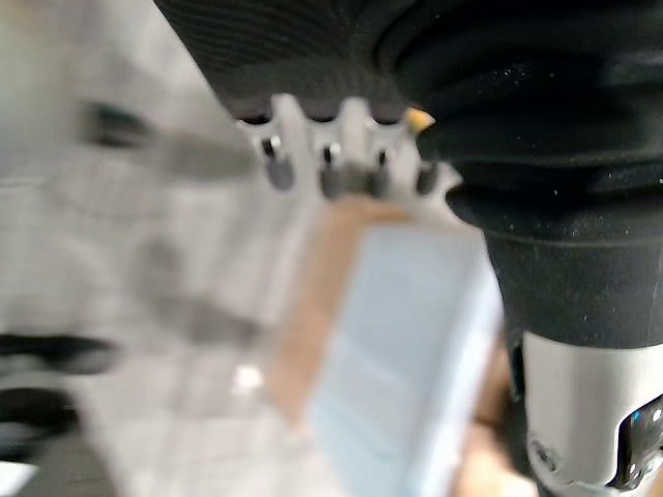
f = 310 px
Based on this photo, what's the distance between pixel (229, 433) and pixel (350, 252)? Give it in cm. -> 54.4 cm.
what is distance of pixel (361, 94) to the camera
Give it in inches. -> 3.3 in.
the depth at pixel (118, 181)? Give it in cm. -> 53.2 cm.
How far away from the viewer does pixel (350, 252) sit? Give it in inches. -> 28.3 in.
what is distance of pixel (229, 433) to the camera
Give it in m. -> 0.787 m.
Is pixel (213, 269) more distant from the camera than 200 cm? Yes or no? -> No.
